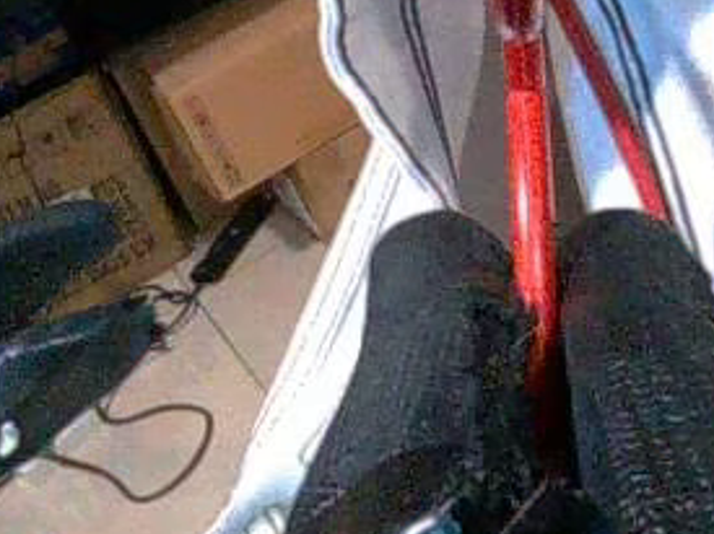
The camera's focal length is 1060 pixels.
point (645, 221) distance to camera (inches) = 3.4
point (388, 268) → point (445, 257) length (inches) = 0.2
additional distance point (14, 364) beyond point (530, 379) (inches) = 7.3
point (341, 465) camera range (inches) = 2.7
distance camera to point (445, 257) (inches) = 3.4
